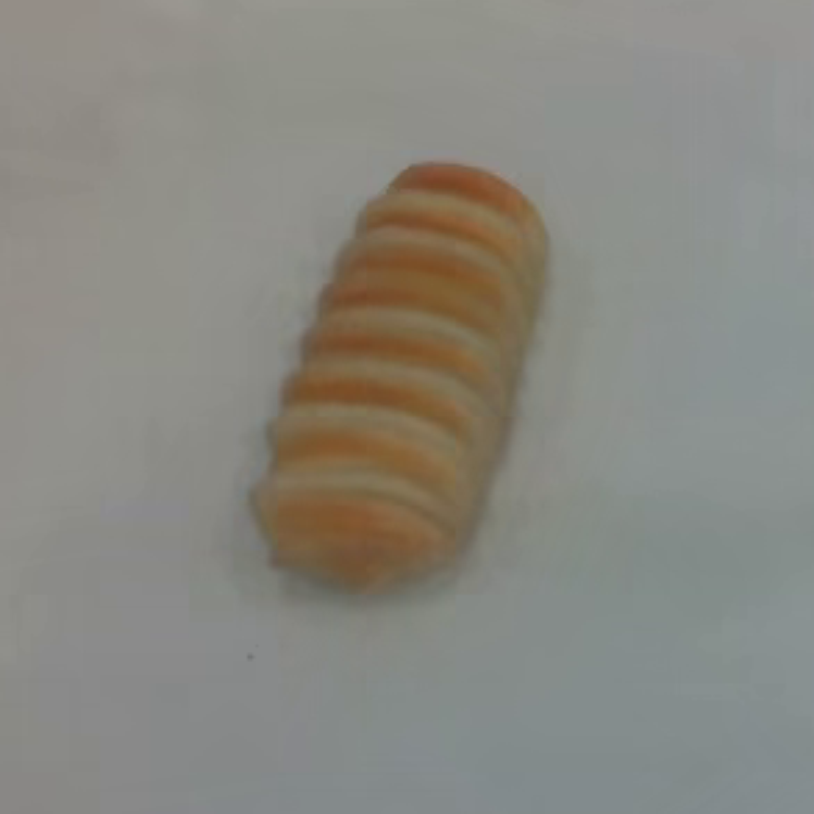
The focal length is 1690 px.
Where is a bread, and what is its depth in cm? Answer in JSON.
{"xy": [395, 398], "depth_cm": 47.1}
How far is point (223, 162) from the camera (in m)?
0.57
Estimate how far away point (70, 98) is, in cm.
58.8
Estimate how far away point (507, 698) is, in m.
0.47
